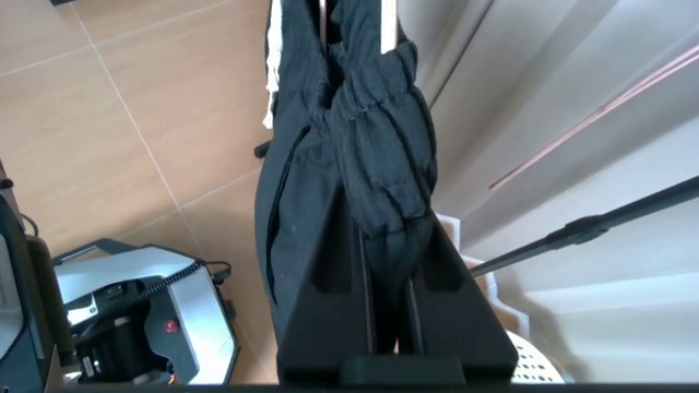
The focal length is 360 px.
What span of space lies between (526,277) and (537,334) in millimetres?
257

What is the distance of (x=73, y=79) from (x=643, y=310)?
1951mm

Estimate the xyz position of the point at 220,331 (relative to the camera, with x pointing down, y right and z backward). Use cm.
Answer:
(34.1, -32.4, -89.3)

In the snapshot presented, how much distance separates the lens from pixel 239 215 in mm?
1273

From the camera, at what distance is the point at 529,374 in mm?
1013

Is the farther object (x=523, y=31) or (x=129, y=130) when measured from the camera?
(x=129, y=130)

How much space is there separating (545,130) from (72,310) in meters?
1.232

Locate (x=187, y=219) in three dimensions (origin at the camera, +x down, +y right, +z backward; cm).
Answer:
(7.7, -56.2, -123.1)

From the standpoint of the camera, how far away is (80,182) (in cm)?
120.0

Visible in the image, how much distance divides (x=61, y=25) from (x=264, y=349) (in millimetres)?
1521

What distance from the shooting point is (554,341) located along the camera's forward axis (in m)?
1.140

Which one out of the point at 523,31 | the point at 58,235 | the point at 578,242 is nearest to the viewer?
the point at 578,242

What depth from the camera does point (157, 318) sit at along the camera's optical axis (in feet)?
2.916

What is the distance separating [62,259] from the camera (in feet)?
2.990

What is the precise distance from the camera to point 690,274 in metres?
0.650

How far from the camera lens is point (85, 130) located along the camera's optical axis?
4.165ft

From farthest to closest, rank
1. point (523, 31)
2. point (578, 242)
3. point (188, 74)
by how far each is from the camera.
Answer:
point (188, 74)
point (523, 31)
point (578, 242)

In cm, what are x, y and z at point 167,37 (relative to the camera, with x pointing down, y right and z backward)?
(-69.6, -77.7, -150.5)

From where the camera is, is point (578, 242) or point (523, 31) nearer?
point (578, 242)

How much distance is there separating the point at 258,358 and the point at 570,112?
1089 millimetres

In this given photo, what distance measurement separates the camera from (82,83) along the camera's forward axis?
133.5 cm

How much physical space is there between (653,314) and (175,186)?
56.31 inches
